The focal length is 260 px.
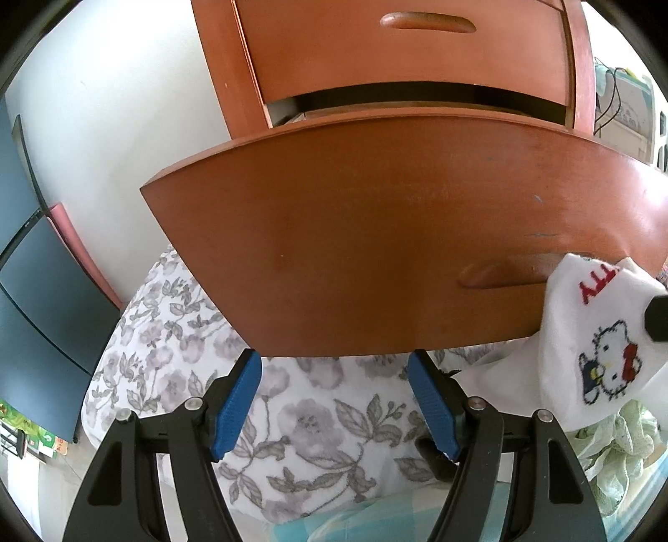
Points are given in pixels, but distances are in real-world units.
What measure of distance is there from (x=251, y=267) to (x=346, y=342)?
2.84 inches

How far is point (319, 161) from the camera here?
0.071 m

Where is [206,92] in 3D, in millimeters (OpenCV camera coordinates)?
(-335, -515, 468)

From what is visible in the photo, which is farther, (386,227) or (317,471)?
(317,471)

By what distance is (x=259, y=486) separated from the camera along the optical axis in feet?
0.677

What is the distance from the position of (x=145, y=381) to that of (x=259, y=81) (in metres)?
0.455

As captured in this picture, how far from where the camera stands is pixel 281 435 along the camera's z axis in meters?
0.247

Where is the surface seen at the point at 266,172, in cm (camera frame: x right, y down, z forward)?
(-2.2, -3.7, 7.5)

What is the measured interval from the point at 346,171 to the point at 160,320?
0.479 metres

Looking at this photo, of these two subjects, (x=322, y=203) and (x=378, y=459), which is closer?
(x=322, y=203)

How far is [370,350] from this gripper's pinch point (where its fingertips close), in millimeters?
34

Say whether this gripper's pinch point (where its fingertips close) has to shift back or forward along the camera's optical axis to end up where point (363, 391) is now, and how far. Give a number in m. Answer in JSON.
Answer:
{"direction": "forward", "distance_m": 0.138}

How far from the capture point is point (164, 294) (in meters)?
0.456

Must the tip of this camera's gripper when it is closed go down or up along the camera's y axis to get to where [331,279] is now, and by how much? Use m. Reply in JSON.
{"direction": "up", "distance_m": 0.038}

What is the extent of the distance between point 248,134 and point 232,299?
204 millimetres

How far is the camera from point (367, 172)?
7.3 centimetres

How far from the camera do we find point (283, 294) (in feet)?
0.394

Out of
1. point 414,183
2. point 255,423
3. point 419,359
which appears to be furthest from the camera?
point 255,423

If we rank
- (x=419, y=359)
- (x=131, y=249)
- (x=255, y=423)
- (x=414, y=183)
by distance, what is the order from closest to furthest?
(x=414, y=183) < (x=419, y=359) < (x=255, y=423) < (x=131, y=249)

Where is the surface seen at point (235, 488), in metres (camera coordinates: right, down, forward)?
(-0.110, 0.228, 0.205)

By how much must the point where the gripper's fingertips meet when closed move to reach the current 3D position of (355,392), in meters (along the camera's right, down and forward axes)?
(0.025, 0.085, 0.138)

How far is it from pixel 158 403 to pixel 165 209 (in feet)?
1.153

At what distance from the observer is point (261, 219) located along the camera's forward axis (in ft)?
0.293

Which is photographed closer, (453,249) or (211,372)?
(453,249)

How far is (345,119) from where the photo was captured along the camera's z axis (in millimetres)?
61

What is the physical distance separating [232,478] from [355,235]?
29.4 cm

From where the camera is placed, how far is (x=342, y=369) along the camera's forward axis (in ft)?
0.959
